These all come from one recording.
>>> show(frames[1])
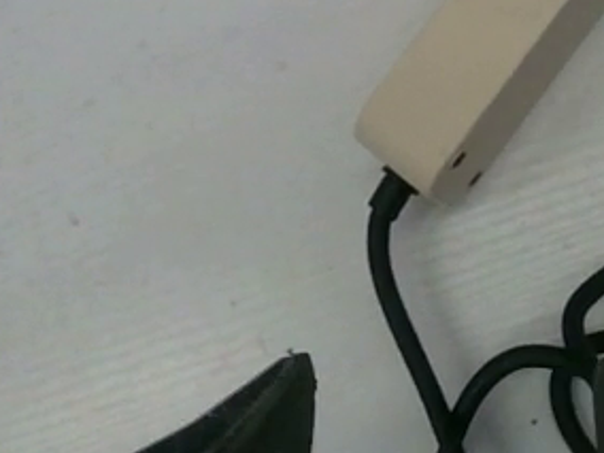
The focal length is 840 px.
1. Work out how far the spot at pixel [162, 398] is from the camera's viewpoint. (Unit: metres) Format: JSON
{"answer_m": 0.289}
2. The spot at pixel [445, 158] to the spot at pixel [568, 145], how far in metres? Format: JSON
{"answer_m": 0.057}
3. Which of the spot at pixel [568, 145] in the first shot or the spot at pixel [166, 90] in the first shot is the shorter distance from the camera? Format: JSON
{"answer": "spot at pixel [568, 145] in the first shot"}
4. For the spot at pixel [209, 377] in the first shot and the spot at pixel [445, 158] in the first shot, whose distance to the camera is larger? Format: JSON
{"answer": "spot at pixel [209, 377] in the first shot"}
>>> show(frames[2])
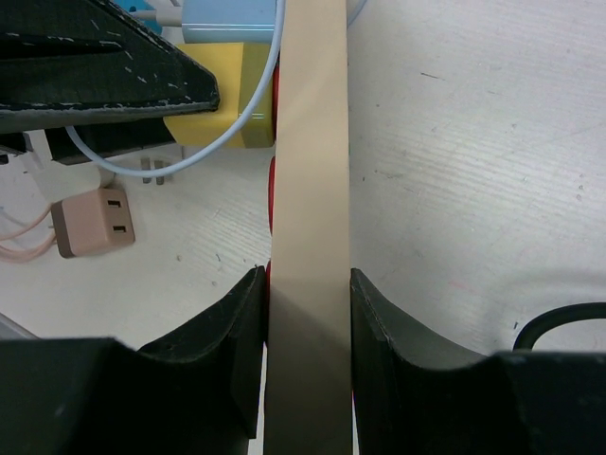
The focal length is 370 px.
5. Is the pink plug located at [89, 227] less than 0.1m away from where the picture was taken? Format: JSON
{"answer": false}
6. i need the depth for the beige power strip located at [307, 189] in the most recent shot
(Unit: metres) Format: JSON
{"answer_m": 0.136}
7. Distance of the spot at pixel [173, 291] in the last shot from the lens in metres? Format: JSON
{"answer_m": 0.257}
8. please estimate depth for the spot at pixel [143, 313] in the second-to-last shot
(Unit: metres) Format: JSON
{"answer_m": 0.294}
